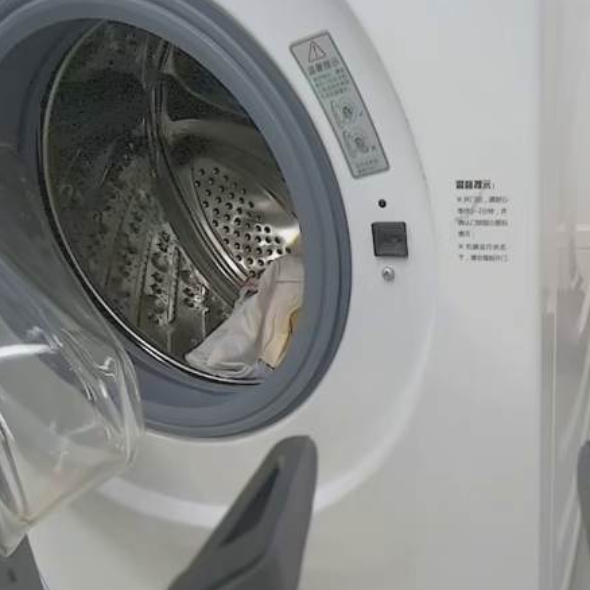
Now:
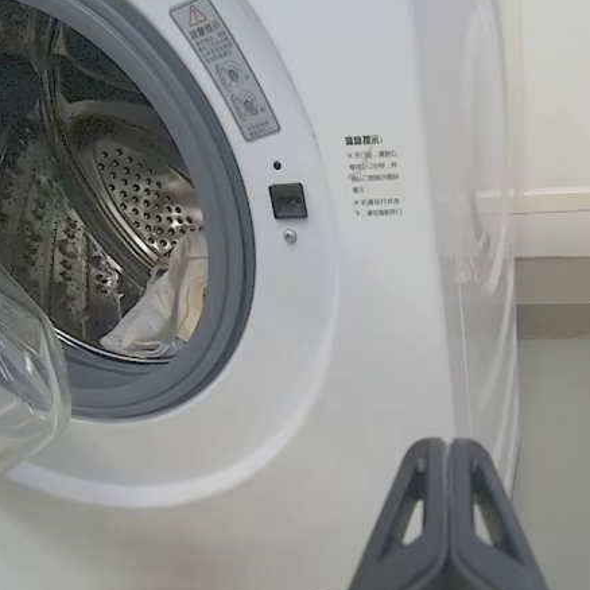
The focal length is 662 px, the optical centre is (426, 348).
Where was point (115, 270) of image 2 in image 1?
[202, 284]
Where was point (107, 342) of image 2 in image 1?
[192, 359]
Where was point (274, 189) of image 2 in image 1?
[376, 226]
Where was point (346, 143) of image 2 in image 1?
[457, 186]
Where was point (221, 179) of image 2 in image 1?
[324, 213]
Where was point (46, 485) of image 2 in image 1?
[123, 496]
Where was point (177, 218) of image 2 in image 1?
[265, 238]
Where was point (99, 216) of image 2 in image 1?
[192, 232]
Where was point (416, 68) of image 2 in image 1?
[537, 115]
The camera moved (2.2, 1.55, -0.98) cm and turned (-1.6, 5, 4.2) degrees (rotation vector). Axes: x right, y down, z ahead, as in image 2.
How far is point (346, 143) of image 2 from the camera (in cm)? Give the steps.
Match in image 1: (457, 186)
Lens distortion: small
With the camera's turn undone = (457, 186) rotated by (1.6, -5, -4.2) degrees = (387, 166)
Shift in x = 387 - 346 = 41 px
Pixels from centre = 387 - 426 = -39 px
Depth = (focal length * move right - pixels from centre * move ahead) / shift = (662 * 2.2 - (-39) * (-0.98)) / 41 = (1456.4 - 38.22) / 41 = 1418.18 / 41 = 34.6 cm
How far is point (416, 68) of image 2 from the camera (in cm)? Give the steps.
Match in image 1: (537, 115)
Lens distortion: small
With the camera's turn undone = (537, 115) rotated by (1.6, -5, -4.2) degrees = (461, 91)
Shift in x = 461 - 416 = 45 px
Pixels from centre = 461 - 426 = 35 px
Depth = (focal length * move right - pixels from centre * move ahead) / shift = (662 * 2.2 - 35 * (-0.98)) / 45 = (1456.4 - (-34.3)) / 45 = 1490.7 / 45 = 33.1 cm
